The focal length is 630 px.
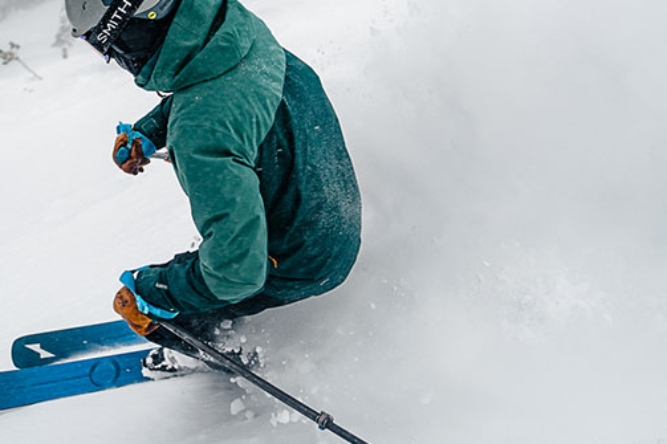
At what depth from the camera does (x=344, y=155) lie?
124 inches

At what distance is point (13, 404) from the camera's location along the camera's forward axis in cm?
395

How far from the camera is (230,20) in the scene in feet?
8.54

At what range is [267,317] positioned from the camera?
12.6 feet

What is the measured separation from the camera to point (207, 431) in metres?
3.47

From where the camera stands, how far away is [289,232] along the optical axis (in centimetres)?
304

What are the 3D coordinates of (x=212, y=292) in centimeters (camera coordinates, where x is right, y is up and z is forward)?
(-56, -31, 286)

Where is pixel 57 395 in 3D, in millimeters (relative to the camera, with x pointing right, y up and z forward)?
(-1719, -1060, 3905)

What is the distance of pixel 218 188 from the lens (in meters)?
2.53

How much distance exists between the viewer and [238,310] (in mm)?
3511

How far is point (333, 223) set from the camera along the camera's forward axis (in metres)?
3.09

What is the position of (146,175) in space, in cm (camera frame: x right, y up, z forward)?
(-234, 57, 754)
